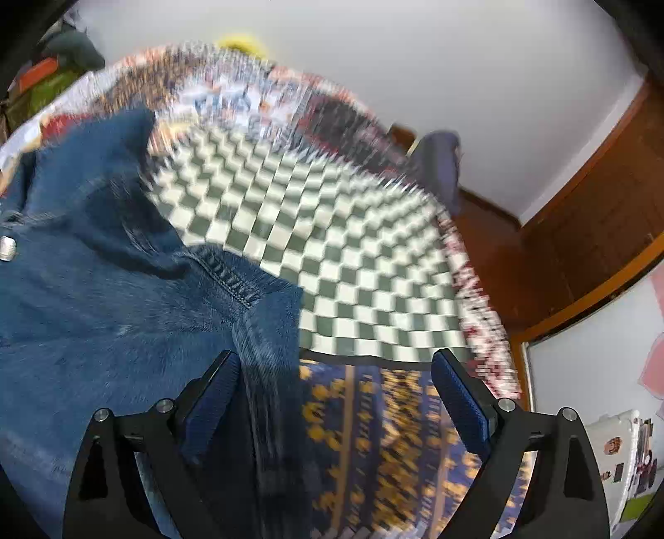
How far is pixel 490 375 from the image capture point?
173 millimetres

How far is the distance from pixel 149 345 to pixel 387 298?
15.9 centimetres

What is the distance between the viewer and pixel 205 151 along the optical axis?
17.7cm

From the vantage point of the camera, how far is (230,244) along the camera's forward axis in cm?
16.1

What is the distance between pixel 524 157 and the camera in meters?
1.16

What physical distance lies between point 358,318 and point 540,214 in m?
2.00

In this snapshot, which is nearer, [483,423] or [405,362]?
[483,423]

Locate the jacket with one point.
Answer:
(96,299)

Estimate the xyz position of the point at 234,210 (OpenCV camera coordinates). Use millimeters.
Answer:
(-74, -52, 171)

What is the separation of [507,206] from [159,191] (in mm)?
2042

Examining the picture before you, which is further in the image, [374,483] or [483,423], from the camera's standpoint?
[374,483]

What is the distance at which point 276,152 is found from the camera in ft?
0.75

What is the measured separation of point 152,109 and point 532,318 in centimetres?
174.4

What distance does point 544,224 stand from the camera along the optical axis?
133.0 centimetres

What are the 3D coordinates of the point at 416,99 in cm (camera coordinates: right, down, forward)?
(40.2, -90.2, 98.5)

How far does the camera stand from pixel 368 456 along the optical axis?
0.12 m

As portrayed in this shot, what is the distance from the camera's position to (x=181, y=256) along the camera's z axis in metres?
0.12

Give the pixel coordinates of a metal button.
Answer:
(7, 247)

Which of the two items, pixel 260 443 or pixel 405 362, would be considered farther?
pixel 405 362
